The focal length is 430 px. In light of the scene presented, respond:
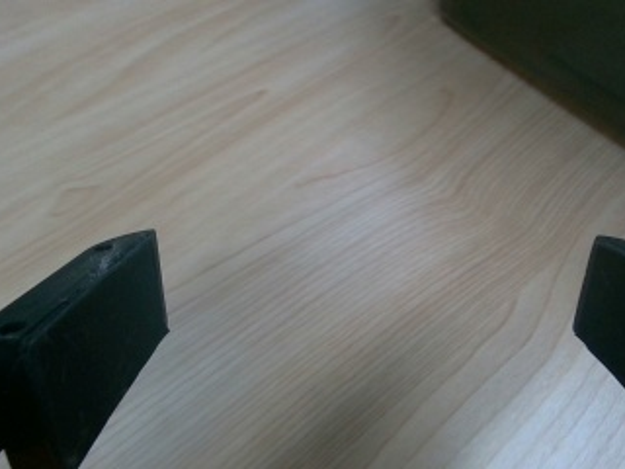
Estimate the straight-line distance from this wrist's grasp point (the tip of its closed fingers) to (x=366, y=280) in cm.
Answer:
5.3

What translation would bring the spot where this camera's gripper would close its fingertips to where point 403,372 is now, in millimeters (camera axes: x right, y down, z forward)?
(17, 41, 34)

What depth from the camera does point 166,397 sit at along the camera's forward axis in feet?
0.475

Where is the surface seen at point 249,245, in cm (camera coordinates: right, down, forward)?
(-2.5, 0.4, 17.3)

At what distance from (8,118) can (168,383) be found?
15.9cm

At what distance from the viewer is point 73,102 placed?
215 millimetres

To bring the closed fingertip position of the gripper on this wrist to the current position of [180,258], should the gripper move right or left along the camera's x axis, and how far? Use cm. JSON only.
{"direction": "left", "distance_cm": 6.6}

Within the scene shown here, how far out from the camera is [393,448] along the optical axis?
0.443 feet

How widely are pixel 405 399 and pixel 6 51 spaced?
26.7 centimetres

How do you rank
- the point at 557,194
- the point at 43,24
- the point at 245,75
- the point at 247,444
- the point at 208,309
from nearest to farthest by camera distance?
the point at 247,444
the point at 208,309
the point at 557,194
the point at 245,75
the point at 43,24

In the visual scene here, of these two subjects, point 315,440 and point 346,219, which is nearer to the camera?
point 315,440

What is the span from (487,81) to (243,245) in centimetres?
15.4

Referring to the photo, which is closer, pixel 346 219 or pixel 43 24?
pixel 346 219

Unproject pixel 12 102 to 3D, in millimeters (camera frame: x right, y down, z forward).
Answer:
(-149, -65, 215)

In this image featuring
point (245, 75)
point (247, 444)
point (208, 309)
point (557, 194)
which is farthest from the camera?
point (245, 75)

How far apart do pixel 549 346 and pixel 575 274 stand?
3.4 cm

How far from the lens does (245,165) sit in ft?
0.634

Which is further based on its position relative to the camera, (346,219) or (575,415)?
(346,219)

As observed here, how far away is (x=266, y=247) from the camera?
17.2 centimetres

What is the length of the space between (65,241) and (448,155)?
0.555ft

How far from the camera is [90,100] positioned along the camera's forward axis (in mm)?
216

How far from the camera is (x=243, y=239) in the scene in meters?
0.174

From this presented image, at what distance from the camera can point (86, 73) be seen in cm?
22.6

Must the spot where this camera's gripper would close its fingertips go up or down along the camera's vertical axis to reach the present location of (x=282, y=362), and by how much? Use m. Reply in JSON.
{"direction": "down", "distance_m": 0.037}

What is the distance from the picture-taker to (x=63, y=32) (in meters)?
0.243

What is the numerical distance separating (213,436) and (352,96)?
16.4cm

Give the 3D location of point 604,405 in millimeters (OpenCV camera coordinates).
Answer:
(100, 58, 140)
